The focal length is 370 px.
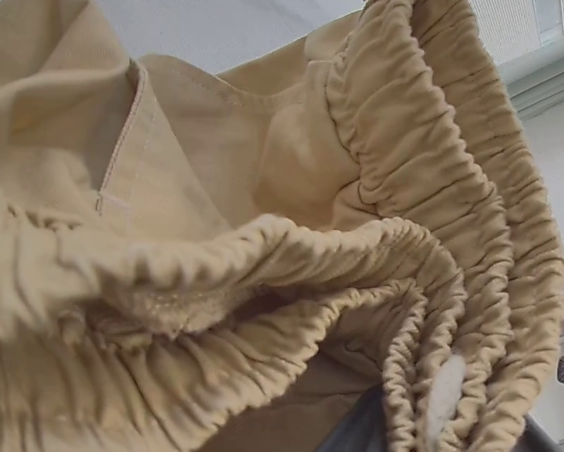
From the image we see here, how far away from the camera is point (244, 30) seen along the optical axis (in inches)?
14.80

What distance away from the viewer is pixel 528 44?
1.28 m

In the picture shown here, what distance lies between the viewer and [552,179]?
1.45m

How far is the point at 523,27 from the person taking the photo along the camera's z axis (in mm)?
1207

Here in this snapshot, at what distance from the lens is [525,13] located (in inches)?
45.04

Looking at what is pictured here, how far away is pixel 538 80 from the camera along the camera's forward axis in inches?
52.23
